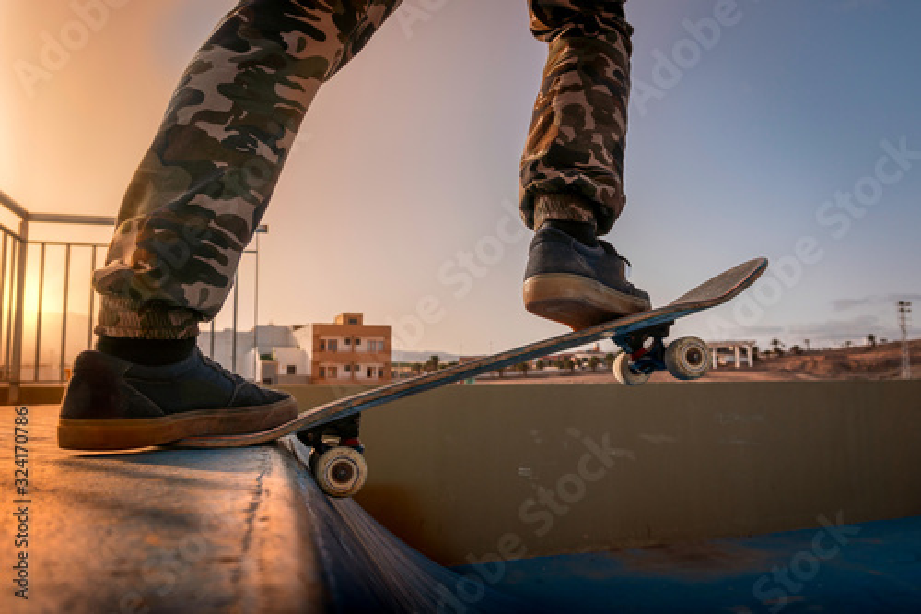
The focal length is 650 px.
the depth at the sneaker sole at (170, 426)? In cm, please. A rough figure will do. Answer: ~73 centimetres.
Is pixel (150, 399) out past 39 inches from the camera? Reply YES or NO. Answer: NO.
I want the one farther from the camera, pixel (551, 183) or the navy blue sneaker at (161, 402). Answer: Pixel (551, 183).
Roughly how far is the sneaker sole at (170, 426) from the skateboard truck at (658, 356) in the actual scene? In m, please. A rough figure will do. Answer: ~0.65 metres.
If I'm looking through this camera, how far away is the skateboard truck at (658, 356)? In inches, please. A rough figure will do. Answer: ~37 inches.
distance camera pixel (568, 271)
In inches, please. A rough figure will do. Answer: ~33 inches.
